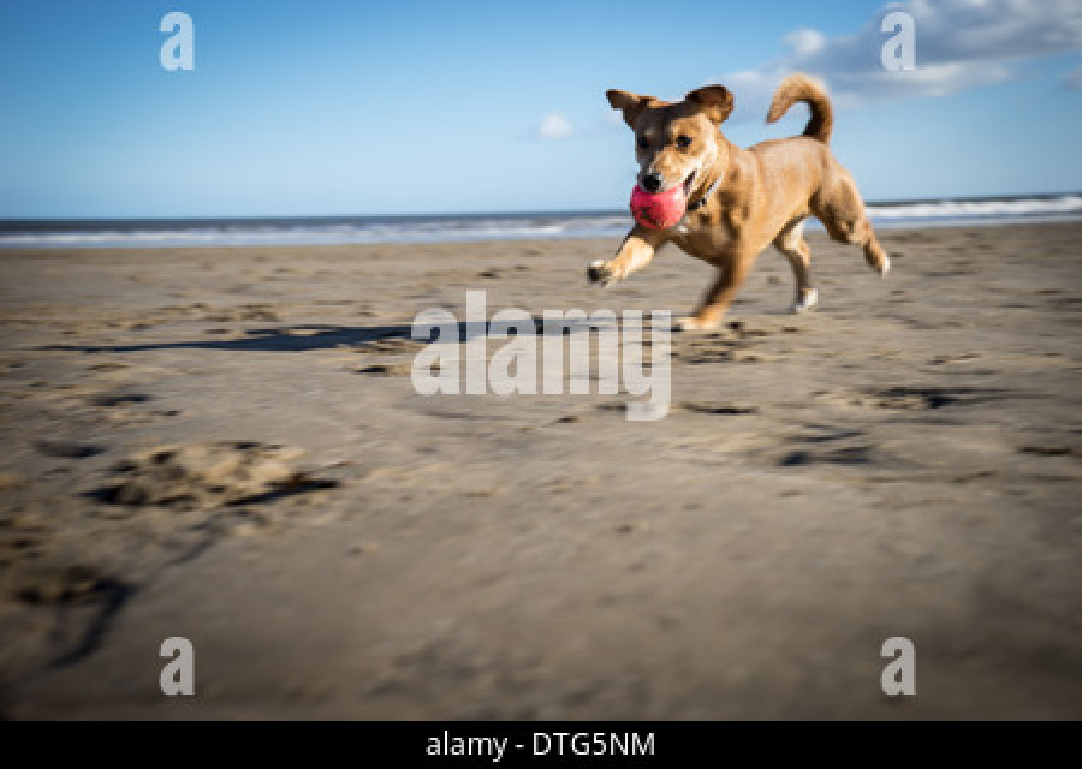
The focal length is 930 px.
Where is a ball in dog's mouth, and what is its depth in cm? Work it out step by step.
Position in the image: (660, 205)
Endpoints: (633, 215), (686, 195)
Apparent size = sqrt((686 - 633)^2 + (215 - 195)^2) = 57 px
Physical size: about 6.3 cm
Depth = focal length * physical size / apparent size = 930 * 6.3 / 57 = 102.8 cm
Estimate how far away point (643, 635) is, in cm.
49.5
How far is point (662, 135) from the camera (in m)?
1.047
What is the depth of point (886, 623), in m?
0.497
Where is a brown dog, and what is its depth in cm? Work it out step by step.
Position in the image: (739, 191)
Endpoints: (640, 174), (864, 215)
Apparent size = sqrt((864 - 640)^2 + (215 - 174)^2) = 228 px
Physical size: about 27.1 cm
Depth = focal length * physical size / apparent size = 930 * 27.1 / 228 = 110.5 cm
